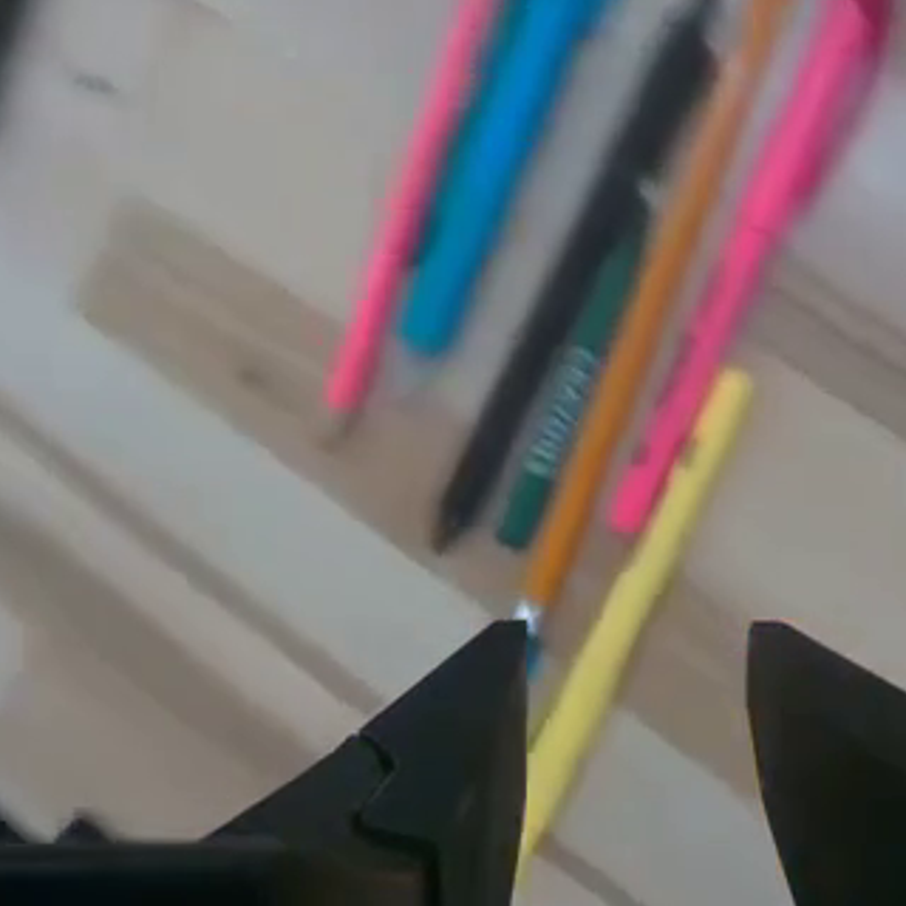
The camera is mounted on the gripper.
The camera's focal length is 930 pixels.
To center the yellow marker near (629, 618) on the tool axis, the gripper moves 8 mm right and 49 mm down.
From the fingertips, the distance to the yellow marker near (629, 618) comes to 112 mm.
